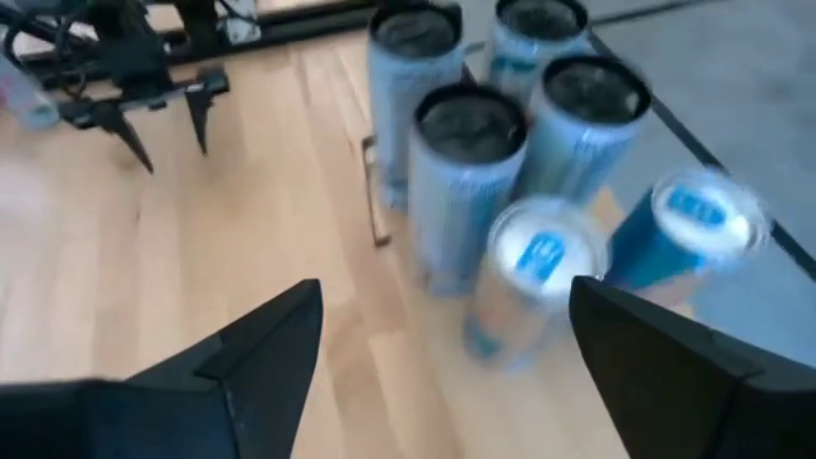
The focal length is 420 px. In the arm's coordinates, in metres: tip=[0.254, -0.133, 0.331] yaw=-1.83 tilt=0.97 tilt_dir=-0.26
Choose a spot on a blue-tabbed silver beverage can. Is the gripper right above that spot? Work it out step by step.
Blue-tabbed silver beverage can: pixel (695, 227)
Spot straight below the gripper: (417, 453)
Gap right in the picture ≈ 0.124 m
Gap up in the picture ≈ 0.064 m
Picture right, in the arm's axes = (cos(yaw), sin(yaw)) = (cos(-1.83), sin(-1.83)) = (-0.256, -0.967)
Picture up, in the arm's axes = (-sin(yaw), cos(yaw)) = (0.967, -0.256)
Move = gap right × picture right + gap up × picture up = 0.124 × (-0.256, -0.967) + 0.064 × (0.967, -0.256) = (0.030, -0.136) m
Target = tip + move = (0.254, -0.133) + (0.030, -0.136) = (0.284, -0.269) m
Distance to move = √(0.030² + (-0.136)²) = 0.139 m
Lined up (within 0.02 m)? 0.139 ≥ 0.02, so no
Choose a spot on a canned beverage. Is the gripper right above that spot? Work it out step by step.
Canned beverage: pixel (468, 134)
Spot straight below the gripper: (417, 453)
Gap right in the picture ≈ 0.019 m
Gap up in the picture ≈ 0.101 m
Picture right, in the arm's axes = (cos(yaw), sin(yaw)) = (cos(-1.83), sin(-1.83)) = (-0.256, -0.967)
Picture up, in the arm's axes = (-sin(yaw), cos(yaw)) = (0.967, -0.256)
Move = gap right × picture right + gap up × picture up = 0.019 × (-0.256, -0.967) + 0.101 × (0.967, -0.256) = (0.093, -0.044) m
Target = tip + move = (0.254, -0.133) + (0.093, -0.044) = (0.347, -0.177) m
Distance to move = √(0.093² + (-0.044)²) = 0.103 m
Lined up (within 0.02 m)? 0.103 ≥ 0.02, so no
